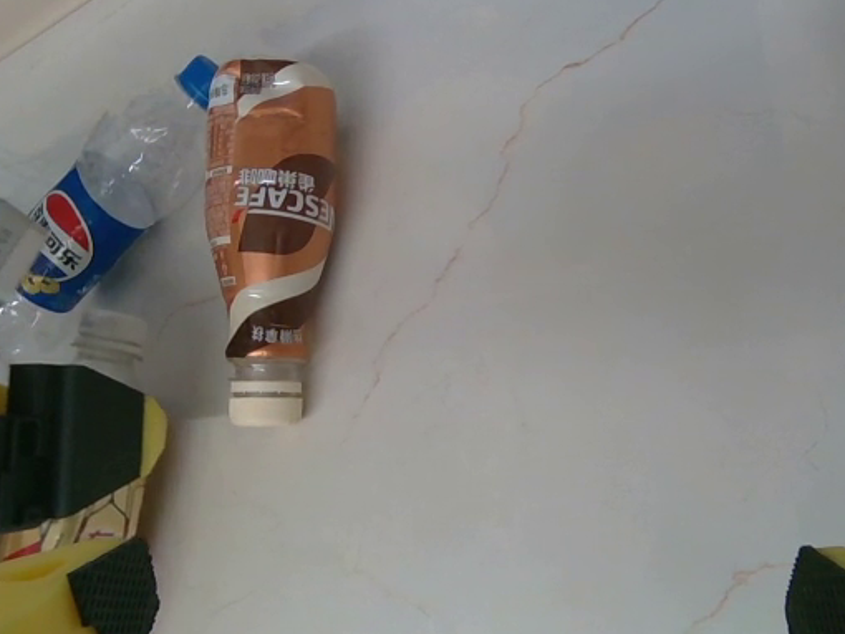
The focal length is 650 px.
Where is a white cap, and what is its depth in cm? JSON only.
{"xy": [260, 404], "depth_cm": 28.4}
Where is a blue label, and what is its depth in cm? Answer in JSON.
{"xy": [88, 239], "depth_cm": 35.9}
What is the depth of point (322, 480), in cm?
29.3
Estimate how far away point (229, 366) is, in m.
0.340
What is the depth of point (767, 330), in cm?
21.6
